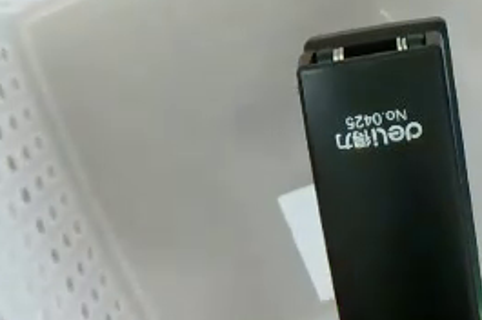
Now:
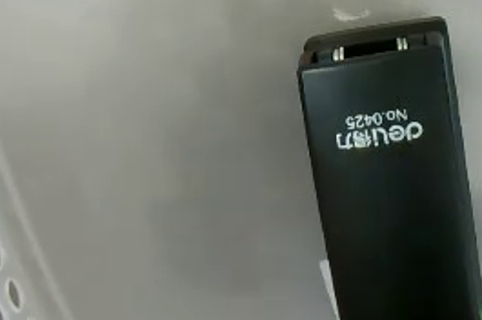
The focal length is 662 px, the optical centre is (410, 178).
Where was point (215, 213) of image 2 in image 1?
[207, 166]
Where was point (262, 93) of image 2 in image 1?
[231, 87]
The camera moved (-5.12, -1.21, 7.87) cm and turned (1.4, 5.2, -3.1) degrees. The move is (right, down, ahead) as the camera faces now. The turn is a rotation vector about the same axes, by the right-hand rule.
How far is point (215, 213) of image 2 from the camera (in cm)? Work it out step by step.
In image 1: (207, 166)
Lens distortion: too large to triangulate
Depth by eye ≈ 15.9 cm
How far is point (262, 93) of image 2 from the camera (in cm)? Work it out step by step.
In image 1: (231, 87)
Lens distortion: too large to triangulate
Depth by eye ≈ 15.3 cm
